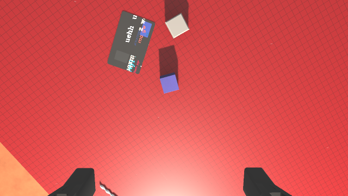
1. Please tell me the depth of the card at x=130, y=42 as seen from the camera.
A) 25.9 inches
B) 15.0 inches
B) 15.0 inches
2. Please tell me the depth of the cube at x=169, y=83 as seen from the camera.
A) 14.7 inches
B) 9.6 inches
A) 14.7 inches
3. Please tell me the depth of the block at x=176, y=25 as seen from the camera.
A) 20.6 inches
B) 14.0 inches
B) 14.0 inches
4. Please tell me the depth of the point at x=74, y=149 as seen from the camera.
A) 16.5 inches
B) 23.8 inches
A) 16.5 inches
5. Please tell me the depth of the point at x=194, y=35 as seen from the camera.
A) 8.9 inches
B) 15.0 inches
B) 15.0 inches
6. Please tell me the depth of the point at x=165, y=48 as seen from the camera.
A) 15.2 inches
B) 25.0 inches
A) 15.2 inches
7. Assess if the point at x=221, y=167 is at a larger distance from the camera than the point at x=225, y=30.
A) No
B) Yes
B) Yes
